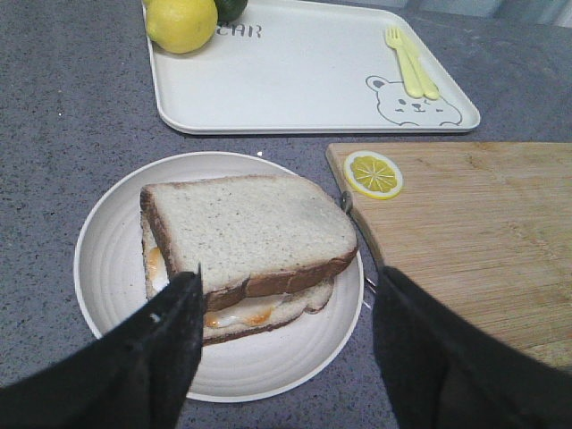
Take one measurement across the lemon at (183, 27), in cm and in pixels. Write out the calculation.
Actual size ≈ 7.3 cm
Edges: (146, 27), (215, 27)
Apparent size = 215 − 146 = 69 px
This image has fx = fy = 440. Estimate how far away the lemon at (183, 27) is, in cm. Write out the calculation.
Distance = focal length × actual size / apparent size = 440 × 7.3 / 69 = 46.6 cm
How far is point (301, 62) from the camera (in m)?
0.540
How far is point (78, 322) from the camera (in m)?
0.279
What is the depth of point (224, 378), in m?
0.271
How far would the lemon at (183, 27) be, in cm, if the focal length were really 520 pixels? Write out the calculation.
Distance = focal length × actual size / apparent size = 520 × 7.3 / 69 = 55.0 cm
